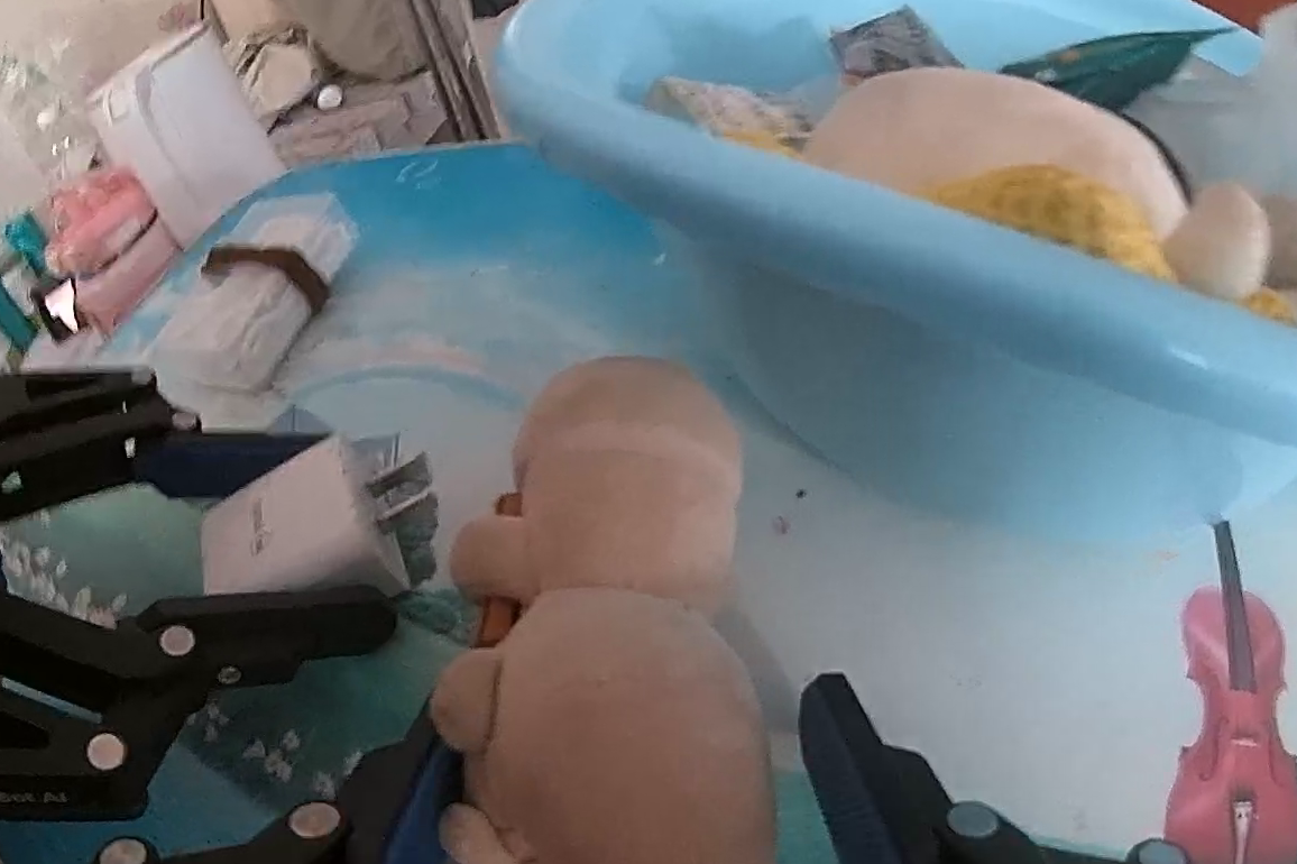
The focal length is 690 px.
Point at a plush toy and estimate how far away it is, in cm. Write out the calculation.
Location: (624, 450)
Endpoints: (513, 473), (738, 495)
Size in pixels = √((738 − 513)² + (495 − 473)²) = 226 px
True size ≈ 4.0 cm
Depth = focal length × true size / size in pixels = 690 × 4.0 / 226 = 12.2 cm
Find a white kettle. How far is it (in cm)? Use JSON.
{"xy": [175, 120], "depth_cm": 36.6}
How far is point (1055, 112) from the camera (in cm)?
7.1
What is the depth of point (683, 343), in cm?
18.9
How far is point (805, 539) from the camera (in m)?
0.149
